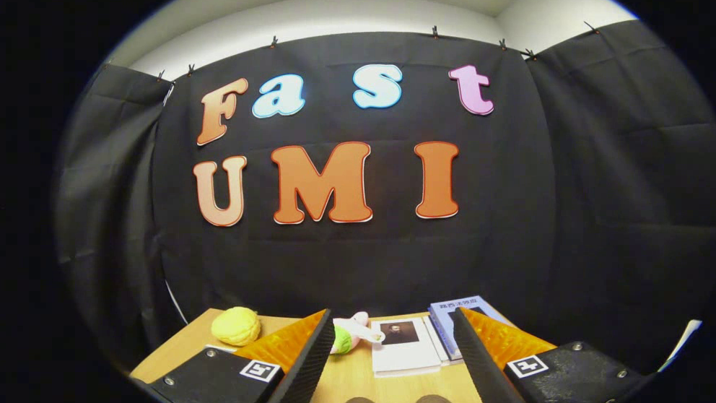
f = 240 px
What's the range from the camera to the light wooden worktop at (387, 389)?
(A) 7.0 inches (B) 13.8 inches
B
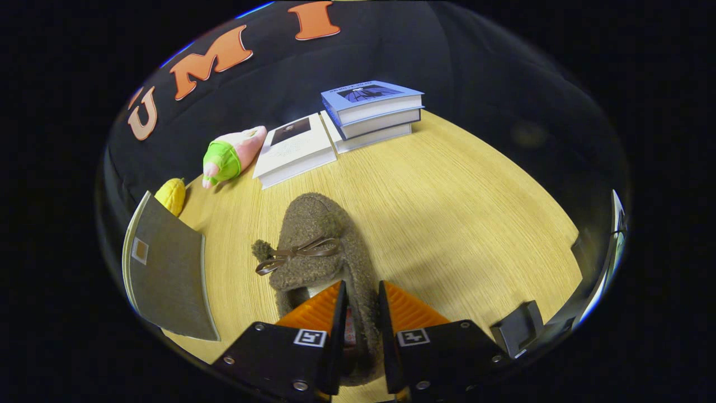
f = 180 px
What's the range from the camera to the fuzzy brown shoe at (316, 240)?
(A) 21.4 inches (B) 11.3 inches (C) 5.9 inches
C
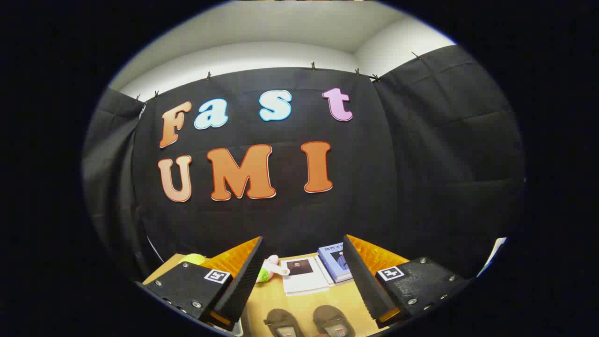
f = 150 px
What's the range from the camera to the blue book at (336, 262)?
(A) 31.7 inches (B) 18.6 inches
B
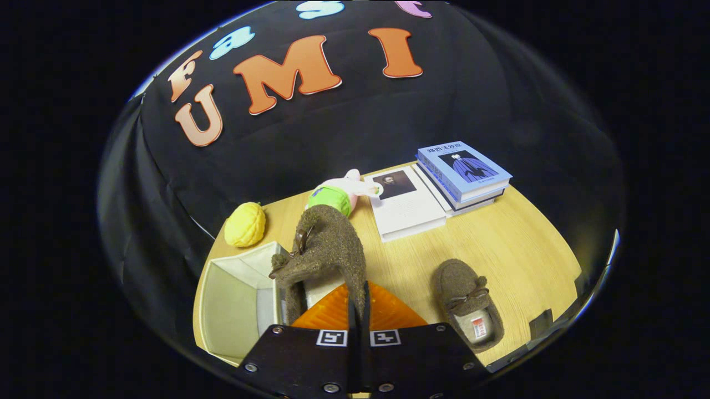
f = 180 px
What's the range from the camera to the white book at (405, 205)?
(A) 9.4 inches (B) 61.9 inches (C) 17.6 inches (D) 33.0 inches
C
